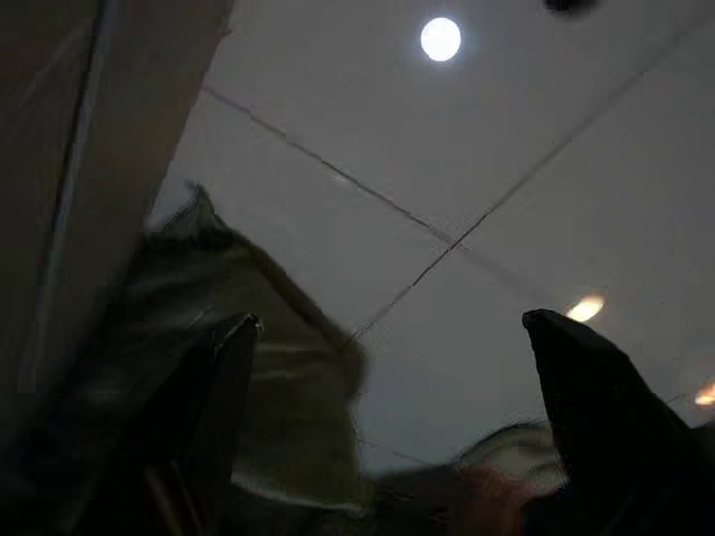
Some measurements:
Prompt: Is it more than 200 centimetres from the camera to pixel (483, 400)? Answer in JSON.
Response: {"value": false}

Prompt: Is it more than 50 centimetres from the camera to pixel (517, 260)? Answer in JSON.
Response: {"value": true}

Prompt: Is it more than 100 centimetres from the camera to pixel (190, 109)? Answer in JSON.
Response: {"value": false}

